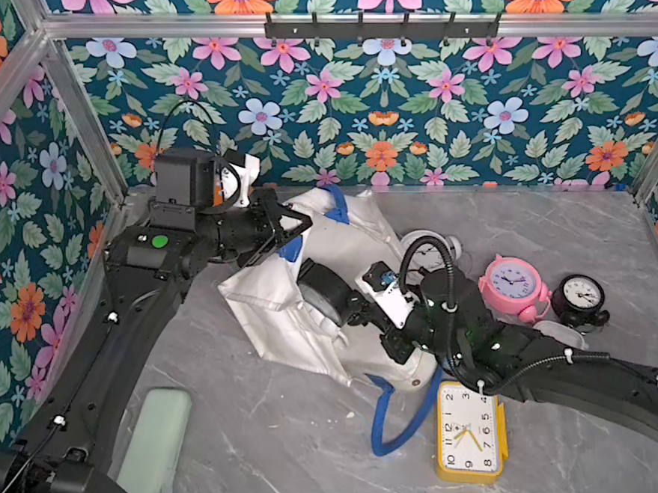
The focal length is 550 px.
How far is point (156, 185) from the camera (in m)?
0.582
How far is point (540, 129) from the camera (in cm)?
115.1
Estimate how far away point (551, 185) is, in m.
1.263
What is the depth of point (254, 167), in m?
0.731
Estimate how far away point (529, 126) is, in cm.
114.4
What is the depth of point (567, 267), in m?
1.110
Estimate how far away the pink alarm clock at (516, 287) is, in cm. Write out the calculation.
Edges: (482, 272), (550, 302)
Physical size ≈ 14.0 cm
Size in the image = √((550 − 482)² + (302 − 272)²) = 74 px
Distance = focal length × physical size ÷ size in the image = 550 × 14.0 ÷ 74 = 104.1 cm
